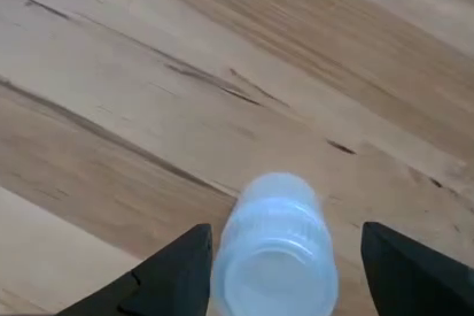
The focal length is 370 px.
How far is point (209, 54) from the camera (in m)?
0.138
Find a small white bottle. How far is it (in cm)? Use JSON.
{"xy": [274, 275], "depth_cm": 8.9}
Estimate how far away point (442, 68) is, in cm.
13.3
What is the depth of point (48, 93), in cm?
14.6
